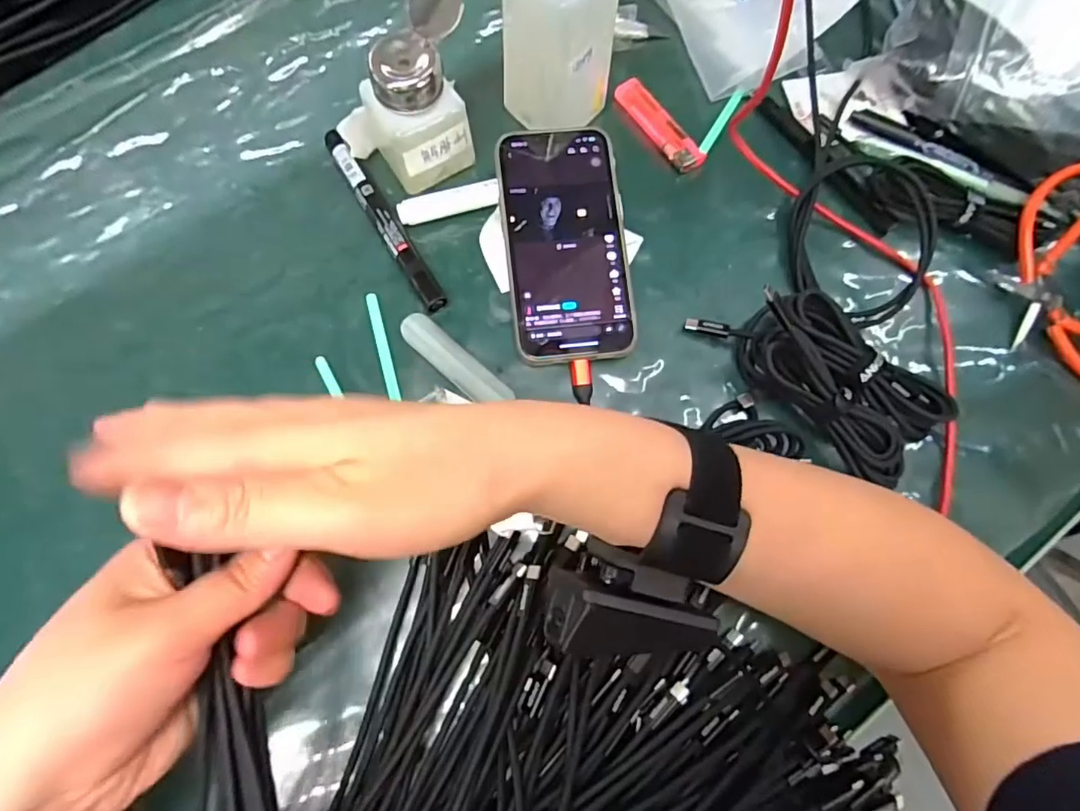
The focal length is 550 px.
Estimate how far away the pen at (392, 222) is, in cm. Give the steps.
Edge pixels: (328, 131), (441, 308)
Actual span across the line of sight ≈ 13.4 cm
Span in the image = sqrt((441 - 328)^2 + (308 - 131)^2) = 210 px
Depth = focal length * actual span / span in the image = 550 * 13.4 / 210 = 35.1 cm
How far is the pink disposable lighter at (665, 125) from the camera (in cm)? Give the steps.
Edge pixels: (621, 83), (696, 168)
Actual span across the line of sight ≈ 7.8 cm
Span in the image = sqrt((696 - 621)^2 + (168 - 83)^2) = 113 px
Depth = focal length * actual span / span in the image = 550 * 7.8 / 113 = 38.0 cm
